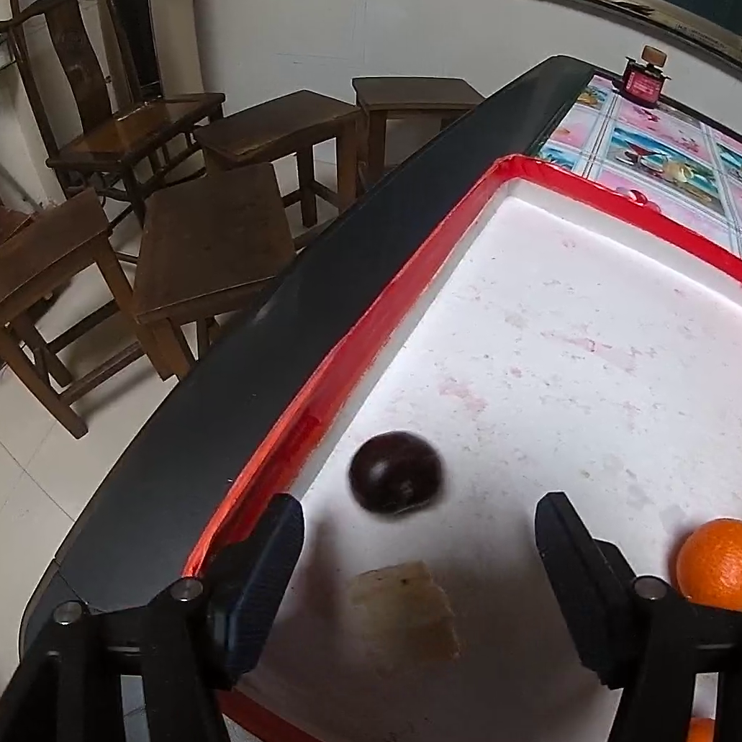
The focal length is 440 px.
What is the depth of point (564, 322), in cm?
20.3
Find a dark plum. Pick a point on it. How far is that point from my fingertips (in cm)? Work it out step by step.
Where the fingertips would meet: pixel (417, 501), depth ≈ 13.1 cm
Dark plum: pixel (395, 471), depth ≈ 13.5 cm
Forward = object depth − fingertip depth = 13.5 − 13.1 = 0.4 cm
Right of the fingertips ≈ -0.7 cm
Down from the fingertips ≈ -0.8 cm
Total distance = √(forward² + right² + down²) = √(0.4² + (-0.7)² + (-0.8)²) = 1.1 cm
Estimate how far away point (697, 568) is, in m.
0.117
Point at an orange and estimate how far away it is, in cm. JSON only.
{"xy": [720, 563], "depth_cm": 11.2}
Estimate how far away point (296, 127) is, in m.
0.887
